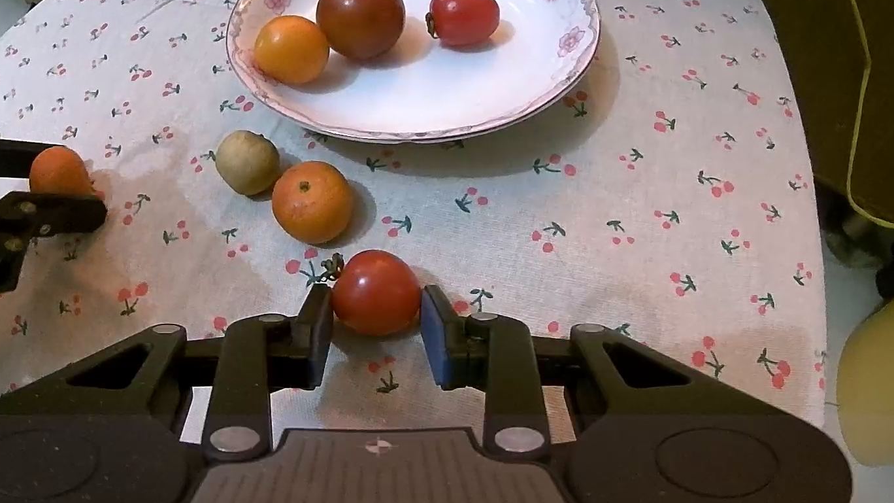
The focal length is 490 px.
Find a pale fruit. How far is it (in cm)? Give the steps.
Pixel: (248, 159)
Edge pixels: (226, 183), (269, 141)
Span in the image = √((269 − 226)² + (183 − 141)²) = 60 px
Physical span ≈ 2.6 cm
Distance = focal length × physical span ÷ span in the image = 490 × 2.6 ÷ 60 = 21.2 cm
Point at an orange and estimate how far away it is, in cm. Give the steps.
Pixel: (313, 201)
Edge pixels: (284, 173), (342, 231)
Span in the image = √((342 − 284)² + (231 − 173)²) = 82 px
Physical span ≈ 3.2 cm
Distance = focal length × physical span ÷ span in the image = 490 × 3.2 ÷ 82 = 19.1 cm
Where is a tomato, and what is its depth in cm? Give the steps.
Pixel: (375, 290)
Edge pixels: (341, 273), (414, 317)
Span in the image = √((414 − 341)² + (317 − 273)²) = 85 px
Physical span ≈ 2.6 cm
Distance = focal length × physical span ÷ span in the image = 490 × 2.6 ÷ 85 = 15.0 cm
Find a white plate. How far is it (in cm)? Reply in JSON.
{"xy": [422, 92], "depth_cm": 22.6}
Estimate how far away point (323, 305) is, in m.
0.127
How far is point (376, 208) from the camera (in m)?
0.198
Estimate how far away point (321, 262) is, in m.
0.187
